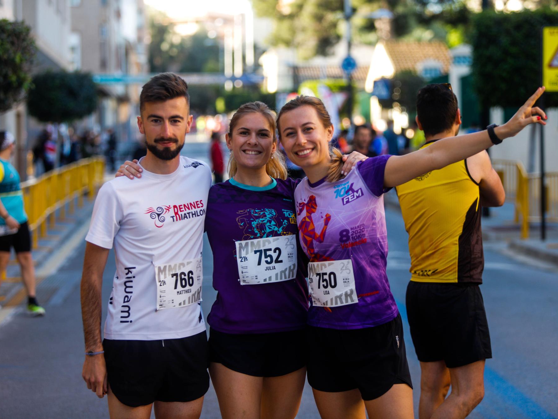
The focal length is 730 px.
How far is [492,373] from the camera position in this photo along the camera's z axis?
5.90 metres

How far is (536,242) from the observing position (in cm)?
1262

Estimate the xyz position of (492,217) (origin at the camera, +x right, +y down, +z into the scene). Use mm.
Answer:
(4829, 178, 16433)

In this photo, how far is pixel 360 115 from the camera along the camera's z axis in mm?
51170

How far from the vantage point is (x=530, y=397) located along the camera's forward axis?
17.4 ft

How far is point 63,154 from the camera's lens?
24.3 meters

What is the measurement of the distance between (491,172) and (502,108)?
40.3ft

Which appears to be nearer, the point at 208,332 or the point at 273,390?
the point at 273,390

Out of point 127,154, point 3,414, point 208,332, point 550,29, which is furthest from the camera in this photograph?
point 127,154

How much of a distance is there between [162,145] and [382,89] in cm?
2121

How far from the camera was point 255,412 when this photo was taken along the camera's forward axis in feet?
11.1

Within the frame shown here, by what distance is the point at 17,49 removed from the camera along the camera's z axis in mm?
9070

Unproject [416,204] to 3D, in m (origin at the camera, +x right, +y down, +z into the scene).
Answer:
(0.74, -0.03, 3.90)

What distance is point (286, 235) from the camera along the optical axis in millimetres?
3486

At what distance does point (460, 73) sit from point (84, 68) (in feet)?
86.4

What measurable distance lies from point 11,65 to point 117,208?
653 centimetres

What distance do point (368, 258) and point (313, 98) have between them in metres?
0.81

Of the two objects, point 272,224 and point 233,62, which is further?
point 233,62

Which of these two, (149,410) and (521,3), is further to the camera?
(521,3)

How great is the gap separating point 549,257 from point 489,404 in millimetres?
6763

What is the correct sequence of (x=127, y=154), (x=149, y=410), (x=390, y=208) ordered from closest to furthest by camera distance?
(x=149, y=410), (x=390, y=208), (x=127, y=154)

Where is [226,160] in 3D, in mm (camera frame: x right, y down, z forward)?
(-2739, -2559, 37681)

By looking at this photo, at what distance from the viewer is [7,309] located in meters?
8.52
